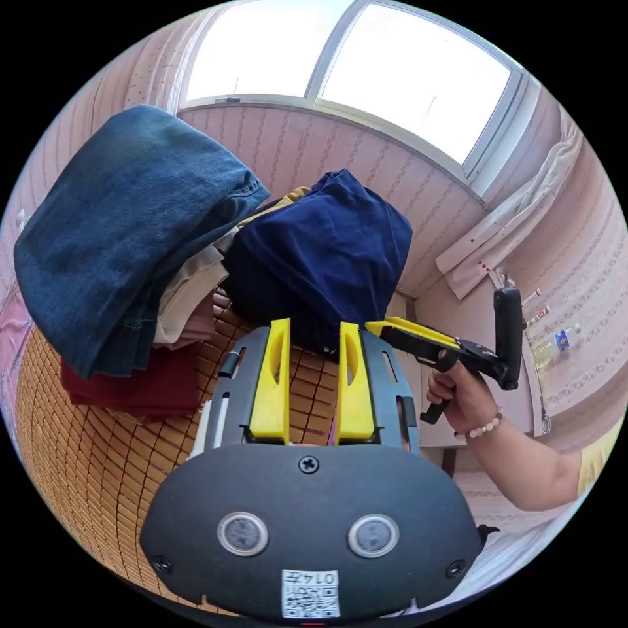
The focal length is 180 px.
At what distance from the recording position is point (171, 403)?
0.196 metres
